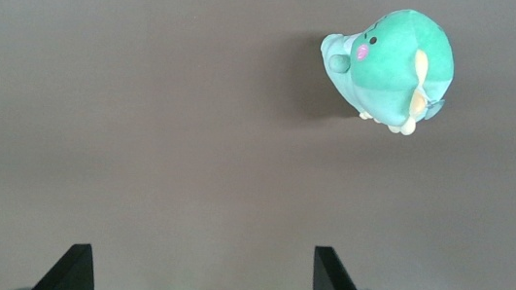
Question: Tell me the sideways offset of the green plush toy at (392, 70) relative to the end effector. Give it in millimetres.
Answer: Right: 176mm.

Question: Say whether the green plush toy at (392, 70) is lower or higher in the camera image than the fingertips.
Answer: Higher.

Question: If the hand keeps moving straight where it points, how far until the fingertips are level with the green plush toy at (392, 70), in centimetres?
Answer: About 22.8cm.

